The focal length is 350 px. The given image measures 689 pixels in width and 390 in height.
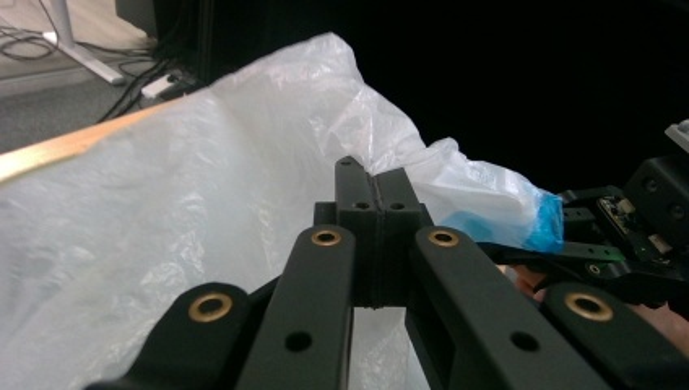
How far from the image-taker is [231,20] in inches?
57.52

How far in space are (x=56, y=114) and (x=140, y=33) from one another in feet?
3.067

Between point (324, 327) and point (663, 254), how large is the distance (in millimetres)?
225

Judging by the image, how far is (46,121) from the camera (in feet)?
4.373

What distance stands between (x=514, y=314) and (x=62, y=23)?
2.190 m

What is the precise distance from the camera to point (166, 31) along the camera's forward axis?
169.3 centimetres

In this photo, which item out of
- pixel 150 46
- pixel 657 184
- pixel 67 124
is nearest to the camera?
pixel 657 184

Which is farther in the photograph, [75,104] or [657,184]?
[75,104]

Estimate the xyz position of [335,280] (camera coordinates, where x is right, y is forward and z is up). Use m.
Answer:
(-0.002, 0.064, -0.015)

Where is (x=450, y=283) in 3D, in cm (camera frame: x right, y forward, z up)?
(1.9, 6.3, -1.6)

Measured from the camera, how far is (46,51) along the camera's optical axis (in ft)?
5.365

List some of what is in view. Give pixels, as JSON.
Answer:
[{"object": "white film", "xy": [163, 236]}]

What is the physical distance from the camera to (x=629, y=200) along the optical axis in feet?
0.676

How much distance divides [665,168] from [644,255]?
48mm

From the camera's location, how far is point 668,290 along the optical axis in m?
0.193

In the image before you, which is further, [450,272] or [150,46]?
[150,46]

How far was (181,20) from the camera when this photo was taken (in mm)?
1613

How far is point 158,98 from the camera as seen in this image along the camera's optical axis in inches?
64.50
